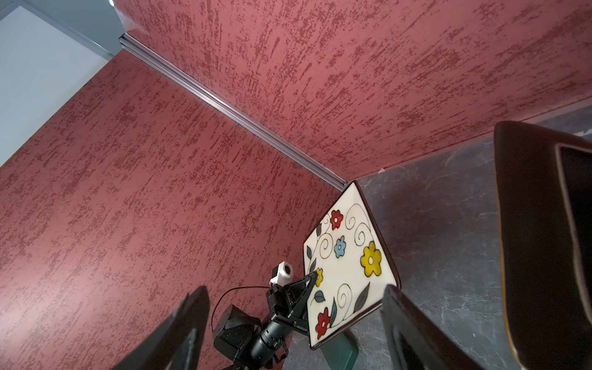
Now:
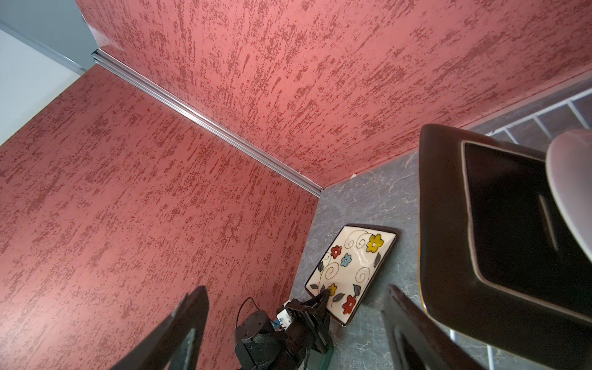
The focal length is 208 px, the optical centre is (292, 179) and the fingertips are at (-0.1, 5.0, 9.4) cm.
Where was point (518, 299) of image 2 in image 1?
out of view
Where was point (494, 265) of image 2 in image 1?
out of view
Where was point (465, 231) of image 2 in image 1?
[569, 260]
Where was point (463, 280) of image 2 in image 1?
[571, 325]
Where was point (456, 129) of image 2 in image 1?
[543, 129]
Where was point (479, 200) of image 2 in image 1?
[581, 218]
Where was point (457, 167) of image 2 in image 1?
[553, 177]
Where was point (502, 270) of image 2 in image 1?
out of view
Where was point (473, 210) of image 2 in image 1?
[578, 232]
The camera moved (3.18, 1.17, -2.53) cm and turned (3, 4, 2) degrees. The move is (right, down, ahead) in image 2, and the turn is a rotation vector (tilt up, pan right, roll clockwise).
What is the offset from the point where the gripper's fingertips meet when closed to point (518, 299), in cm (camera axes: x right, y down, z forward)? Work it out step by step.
In image 1: out of view, so can't triangulate
Estimated depth ≈ 15.0 cm
Right of the camera ≈ 16.3 cm
Down from the camera ≈ 8.1 cm
Offset = (right, down, depth) - fingertips = (16.3, 8.1, 15.0) - (-0.1, 5.0, 9.4) = (16.4, 3.1, 5.6) cm
Would closing now pinch that exact spot? no
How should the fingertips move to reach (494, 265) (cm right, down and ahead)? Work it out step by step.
In image 1: out of view, so can't triangulate
Estimated depth ≈ 16.0 cm
Right of the camera ≈ 15.6 cm
Down from the camera ≈ 6.2 cm
Offset = (right, down, depth) - fingertips = (15.6, 6.2, 16.0) - (-0.1, 5.0, 9.4) = (15.7, 1.2, 6.6) cm
Would closing now pinch that exact spot? no
